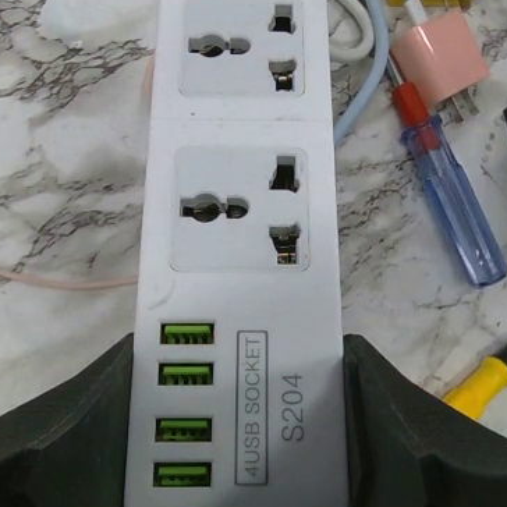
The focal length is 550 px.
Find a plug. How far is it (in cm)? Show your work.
Pixel: (436, 55)
Opposite edges: (414, 84), (480, 51)
Size in the image = √((480 − 414)² + (84 − 51)²) = 74 px
Actual size ≈ 4.3 cm
Distance from the camera = focal length × actual size ÷ size in the image = 550 × 4.3 ÷ 74 = 32.0 cm
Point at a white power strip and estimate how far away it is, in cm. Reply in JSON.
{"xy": [237, 460], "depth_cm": 11.8}
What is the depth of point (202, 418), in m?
0.121
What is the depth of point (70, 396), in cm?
10.0
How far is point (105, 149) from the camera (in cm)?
26.4
